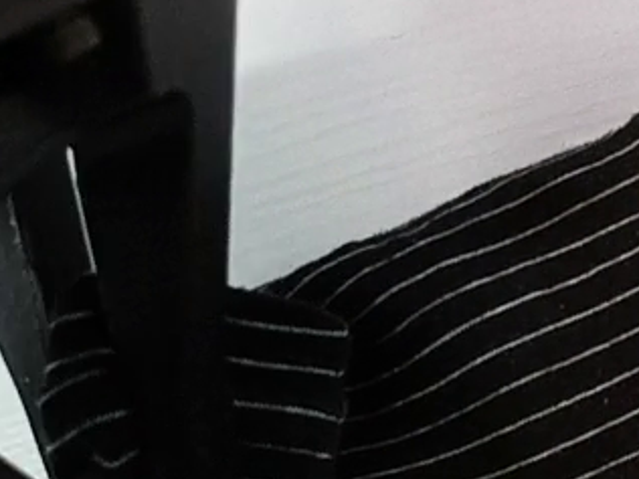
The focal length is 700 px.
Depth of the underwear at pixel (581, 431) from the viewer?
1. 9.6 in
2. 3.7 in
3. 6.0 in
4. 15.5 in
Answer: 2
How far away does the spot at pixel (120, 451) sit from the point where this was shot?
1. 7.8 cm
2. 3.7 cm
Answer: 1
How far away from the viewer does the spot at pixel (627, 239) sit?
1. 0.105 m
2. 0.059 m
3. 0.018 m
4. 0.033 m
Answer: 1
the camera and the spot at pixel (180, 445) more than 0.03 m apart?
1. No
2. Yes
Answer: 2
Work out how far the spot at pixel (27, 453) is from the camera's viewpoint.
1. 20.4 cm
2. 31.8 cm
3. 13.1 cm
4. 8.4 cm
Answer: 3
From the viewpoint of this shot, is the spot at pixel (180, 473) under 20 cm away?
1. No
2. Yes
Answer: 2
